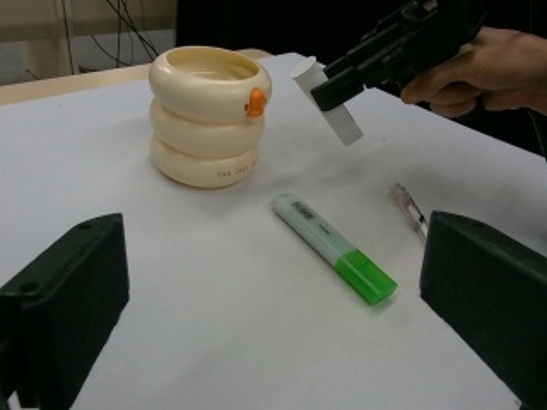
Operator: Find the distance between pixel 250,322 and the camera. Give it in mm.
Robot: 236
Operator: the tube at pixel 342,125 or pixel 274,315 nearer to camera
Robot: pixel 274,315
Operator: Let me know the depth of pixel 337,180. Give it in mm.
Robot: 389
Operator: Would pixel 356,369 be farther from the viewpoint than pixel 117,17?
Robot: No
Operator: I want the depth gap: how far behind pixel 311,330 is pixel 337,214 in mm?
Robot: 101
